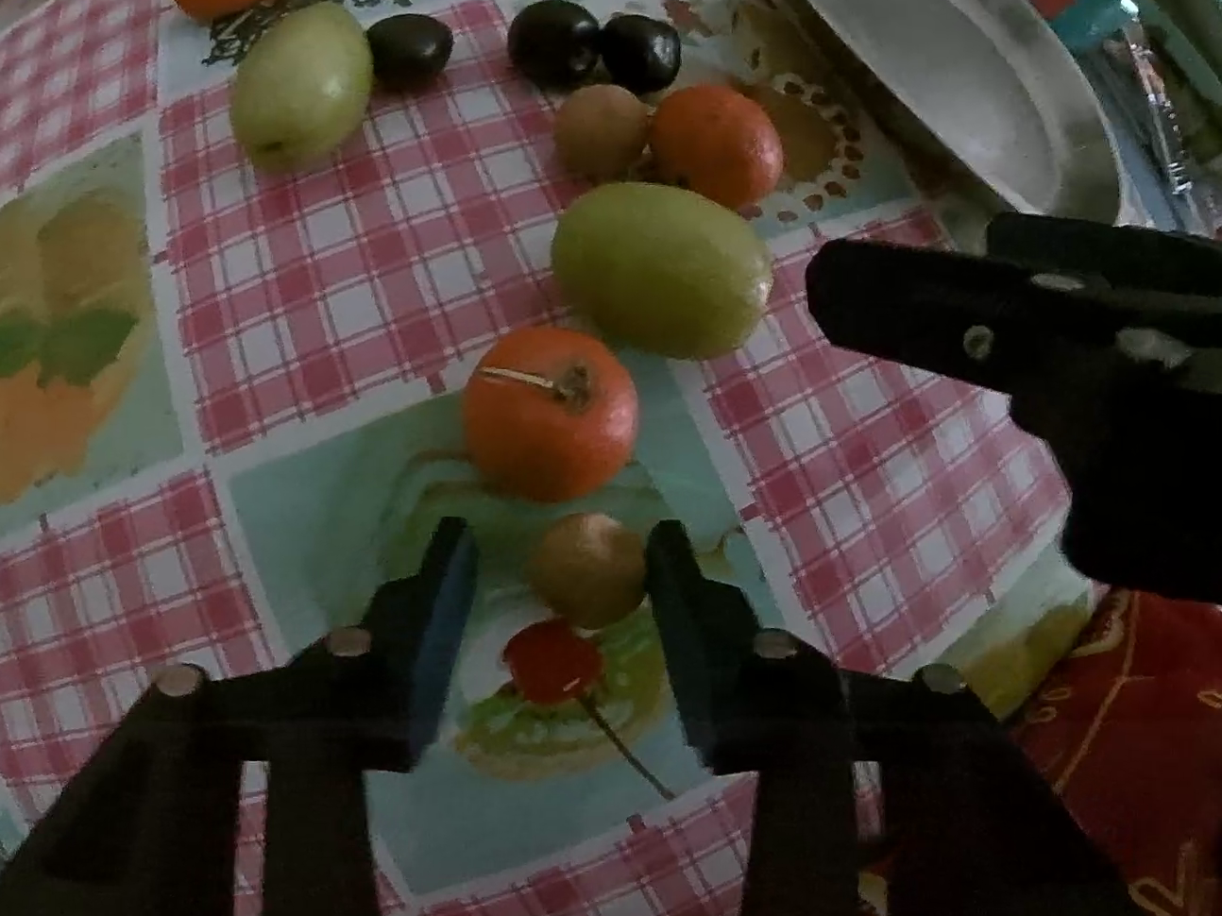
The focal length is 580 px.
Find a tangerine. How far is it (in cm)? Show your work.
Pixel: (551, 403)
Opposite edges: (462, 414), (637, 414)
Size in the image = 637 - 462 = 175 px
Actual size: about 3.5 cm
Depth = focal length * actual size / size in the image = 580 * 3.5 / 175 = 11.6 cm
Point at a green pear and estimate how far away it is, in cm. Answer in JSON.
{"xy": [299, 93], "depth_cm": 11.9}
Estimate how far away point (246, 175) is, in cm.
14.5
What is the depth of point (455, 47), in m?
0.165
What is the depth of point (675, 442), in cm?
14.1
